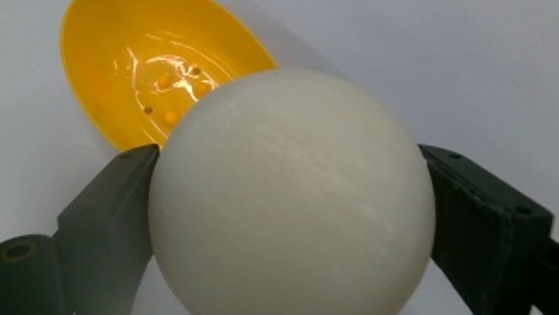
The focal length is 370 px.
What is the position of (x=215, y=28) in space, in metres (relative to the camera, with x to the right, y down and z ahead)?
(-0.031, -0.062, 0.173)

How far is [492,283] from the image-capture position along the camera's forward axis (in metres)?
0.07

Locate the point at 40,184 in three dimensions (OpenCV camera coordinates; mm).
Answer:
(-134, 15, 200)

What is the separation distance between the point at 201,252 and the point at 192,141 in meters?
0.02

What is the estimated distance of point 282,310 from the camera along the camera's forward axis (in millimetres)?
74

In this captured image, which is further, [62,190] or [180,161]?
[62,190]

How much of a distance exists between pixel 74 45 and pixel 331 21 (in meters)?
0.14

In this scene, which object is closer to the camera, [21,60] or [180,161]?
[180,161]

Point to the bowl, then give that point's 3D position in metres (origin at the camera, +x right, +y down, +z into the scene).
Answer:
[139,60], at (-0.069, -0.048, 0.177)

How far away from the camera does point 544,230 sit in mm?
70

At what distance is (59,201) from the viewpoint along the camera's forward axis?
197mm

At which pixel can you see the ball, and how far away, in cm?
(294, 204), 7.2 cm

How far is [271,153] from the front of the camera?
7.3 cm

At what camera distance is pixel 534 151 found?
20.2 centimetres

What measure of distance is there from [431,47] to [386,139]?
16.1 centimetres

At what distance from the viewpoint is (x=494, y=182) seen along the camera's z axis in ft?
0.27

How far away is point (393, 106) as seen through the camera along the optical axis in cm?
20.9

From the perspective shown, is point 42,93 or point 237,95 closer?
point 237,95

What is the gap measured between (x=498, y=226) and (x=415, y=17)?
0.18m
